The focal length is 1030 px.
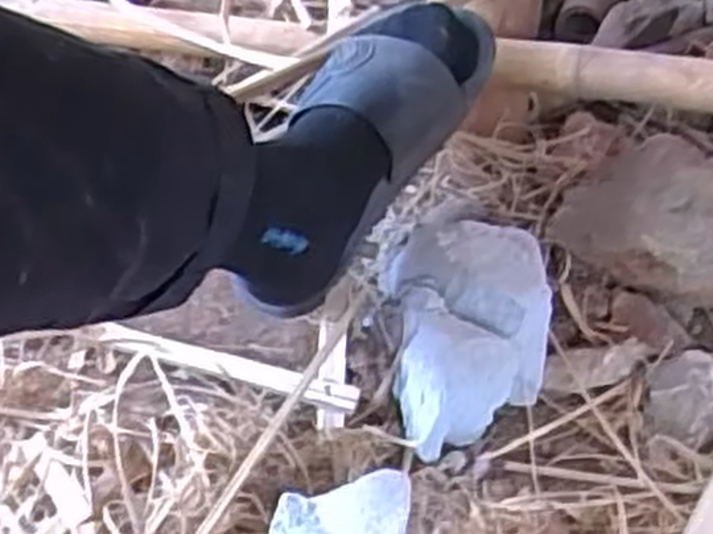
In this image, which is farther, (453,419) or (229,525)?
(453,419)

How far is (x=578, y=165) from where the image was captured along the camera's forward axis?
995 mm

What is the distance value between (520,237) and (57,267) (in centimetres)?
45.2

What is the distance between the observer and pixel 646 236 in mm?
815

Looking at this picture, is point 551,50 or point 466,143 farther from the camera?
point 466,143

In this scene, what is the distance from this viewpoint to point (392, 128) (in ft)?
2.479

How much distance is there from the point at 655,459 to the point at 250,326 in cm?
32.5

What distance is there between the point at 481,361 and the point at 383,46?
24.4cm

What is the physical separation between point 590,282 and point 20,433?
0.466m

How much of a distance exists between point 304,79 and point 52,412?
12.36 inches

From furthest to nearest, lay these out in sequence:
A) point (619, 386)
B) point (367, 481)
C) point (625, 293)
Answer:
1. point (625, 293)
2. point (619, 386)
3. point (367, 481)

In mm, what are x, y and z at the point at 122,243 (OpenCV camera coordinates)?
(-108, -11, 484)

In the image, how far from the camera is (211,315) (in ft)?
2.712

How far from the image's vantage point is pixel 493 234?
824 millimetres

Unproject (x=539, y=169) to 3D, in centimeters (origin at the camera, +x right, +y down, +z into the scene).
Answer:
(17.7, -9.5, 98.6)

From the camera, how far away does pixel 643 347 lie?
79.1 cm

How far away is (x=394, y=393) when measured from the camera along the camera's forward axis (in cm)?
75.3

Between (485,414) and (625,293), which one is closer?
(485,414)

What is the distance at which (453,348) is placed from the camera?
714 mm

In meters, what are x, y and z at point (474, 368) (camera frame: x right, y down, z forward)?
(0.082, 0.070, 0.708)

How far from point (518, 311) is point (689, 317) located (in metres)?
0.193

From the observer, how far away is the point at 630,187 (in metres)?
0.861

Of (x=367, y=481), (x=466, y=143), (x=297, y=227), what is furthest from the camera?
(x=466, y=143)
